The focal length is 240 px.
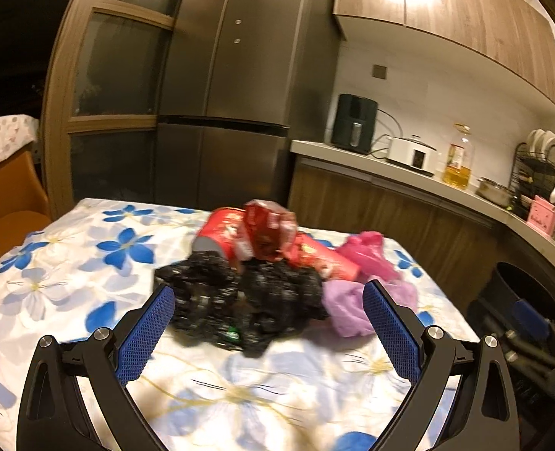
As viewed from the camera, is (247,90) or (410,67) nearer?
(247,90)

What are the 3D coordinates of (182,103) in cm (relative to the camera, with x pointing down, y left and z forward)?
(-55.4, 42.8, 89.3)

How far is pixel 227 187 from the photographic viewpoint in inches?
36.53

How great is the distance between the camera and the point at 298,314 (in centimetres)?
20.3

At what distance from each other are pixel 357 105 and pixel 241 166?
676 mm

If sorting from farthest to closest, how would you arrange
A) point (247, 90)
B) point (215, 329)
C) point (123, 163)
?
point (123, 163) → point (247, 90) → point (215, 329)

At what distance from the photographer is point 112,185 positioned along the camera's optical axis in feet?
3.167

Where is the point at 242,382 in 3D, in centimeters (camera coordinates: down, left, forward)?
(12.7, 2.7, 15.5)

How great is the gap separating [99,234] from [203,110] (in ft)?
2.504

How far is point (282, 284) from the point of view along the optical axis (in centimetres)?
20.9

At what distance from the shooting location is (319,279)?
20.5 centimetres

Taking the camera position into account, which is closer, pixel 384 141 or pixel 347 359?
pixel 347 359

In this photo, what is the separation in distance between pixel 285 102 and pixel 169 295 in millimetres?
783

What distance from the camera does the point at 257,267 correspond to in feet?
0.743

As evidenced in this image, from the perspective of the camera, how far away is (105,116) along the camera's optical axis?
754 millimetres

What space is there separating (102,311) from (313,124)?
44.57 inches

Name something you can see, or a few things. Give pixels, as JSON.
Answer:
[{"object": "desk", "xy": [61, 268]}]

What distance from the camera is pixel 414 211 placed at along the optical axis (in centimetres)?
78.3
